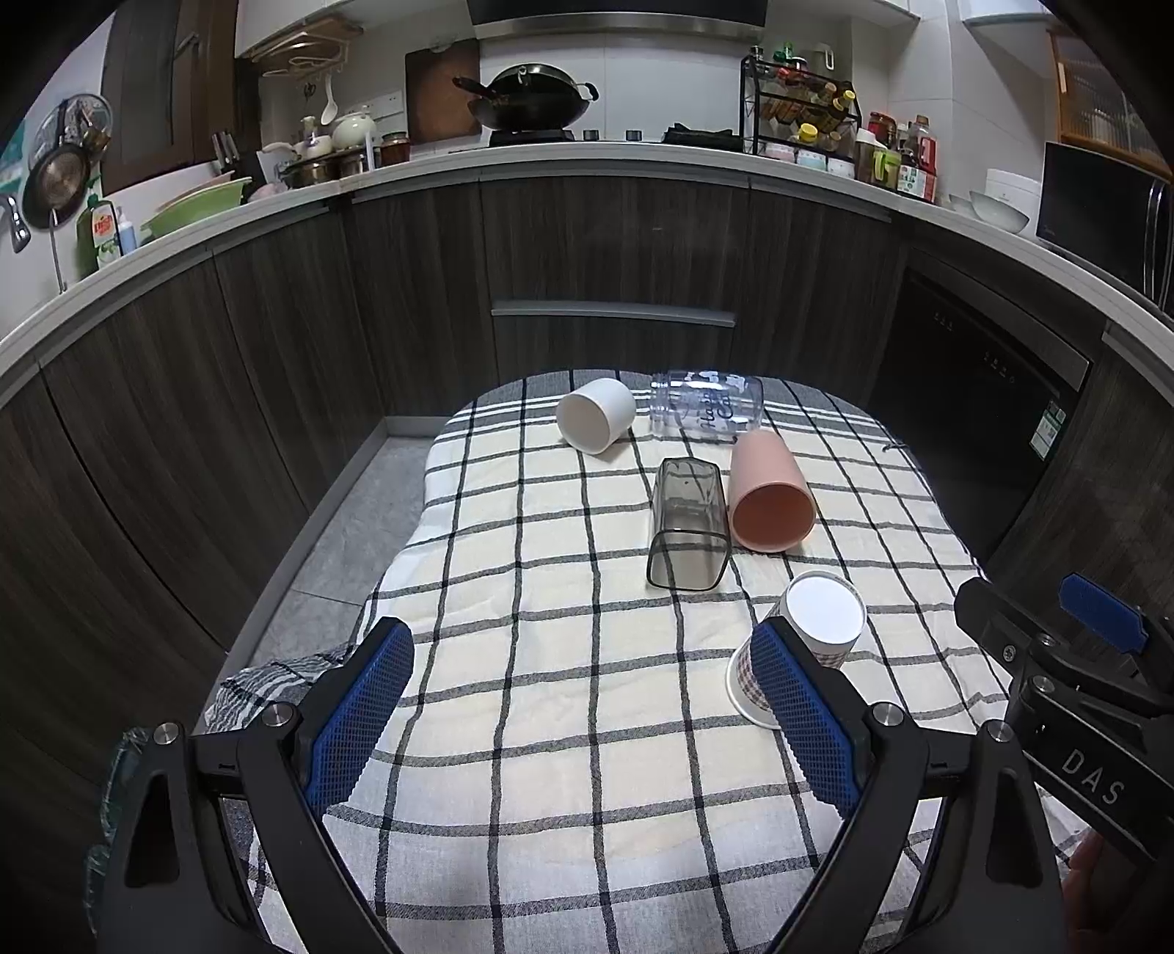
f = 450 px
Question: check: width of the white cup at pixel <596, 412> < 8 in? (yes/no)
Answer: Yes.

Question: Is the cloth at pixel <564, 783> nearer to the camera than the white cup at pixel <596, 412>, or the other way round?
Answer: The cloth is nearer the lens.

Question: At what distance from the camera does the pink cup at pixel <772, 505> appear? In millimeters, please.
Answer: Its depth is about 375 mm.

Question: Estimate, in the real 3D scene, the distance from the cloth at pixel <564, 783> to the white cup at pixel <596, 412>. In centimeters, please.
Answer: My estimate is 32.9 cm.

